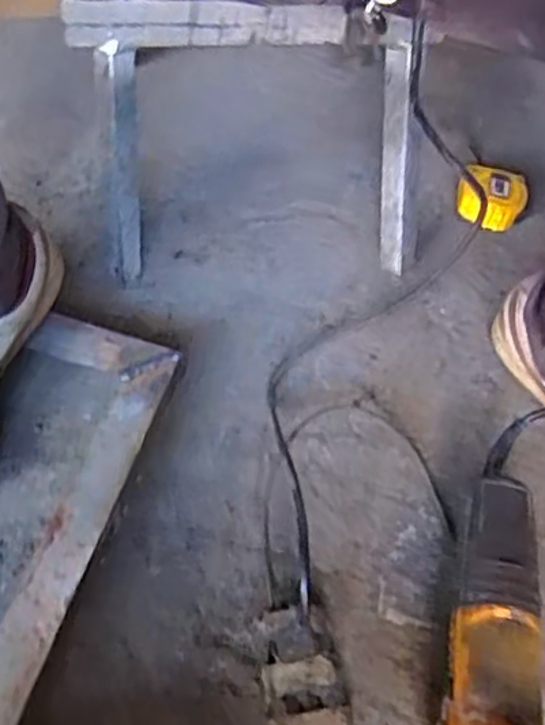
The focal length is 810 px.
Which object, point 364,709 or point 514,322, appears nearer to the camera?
point 364,709

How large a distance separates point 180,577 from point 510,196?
19.29 inches

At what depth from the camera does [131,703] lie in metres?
0.557

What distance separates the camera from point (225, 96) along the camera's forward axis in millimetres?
893

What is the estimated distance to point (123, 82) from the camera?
2.181 feet

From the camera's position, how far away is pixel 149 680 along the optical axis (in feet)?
1.856

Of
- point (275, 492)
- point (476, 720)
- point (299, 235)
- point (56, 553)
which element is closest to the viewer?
point (476, 720)

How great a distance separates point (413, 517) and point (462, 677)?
0.469 ft

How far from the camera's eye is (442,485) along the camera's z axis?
2.177ft

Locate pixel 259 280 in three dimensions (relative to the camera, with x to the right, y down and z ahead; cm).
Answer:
(-1.2, -7.9, 77.5)

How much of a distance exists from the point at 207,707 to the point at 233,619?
0.202 ft

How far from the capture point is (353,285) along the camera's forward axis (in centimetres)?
76.7

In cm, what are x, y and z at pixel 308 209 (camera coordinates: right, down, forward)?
(3.7, -15.9, 83.9)

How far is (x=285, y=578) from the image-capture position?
59.5cm

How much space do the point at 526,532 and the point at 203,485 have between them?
0.247m

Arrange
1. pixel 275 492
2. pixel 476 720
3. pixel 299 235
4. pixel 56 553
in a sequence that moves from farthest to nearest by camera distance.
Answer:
pixel 299 235, pixel 275 492, pixel 56 553, pixel 476 720

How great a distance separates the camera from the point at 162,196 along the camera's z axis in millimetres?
783

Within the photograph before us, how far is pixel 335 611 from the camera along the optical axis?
0.602 metres

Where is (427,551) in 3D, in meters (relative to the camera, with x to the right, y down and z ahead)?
(0.119, 0.146, 0.629)

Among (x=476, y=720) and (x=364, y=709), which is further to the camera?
(x=364, y=709)

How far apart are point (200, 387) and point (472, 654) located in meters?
0.302

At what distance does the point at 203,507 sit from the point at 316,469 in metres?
0.099

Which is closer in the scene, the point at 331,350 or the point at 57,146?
the point at 331,350
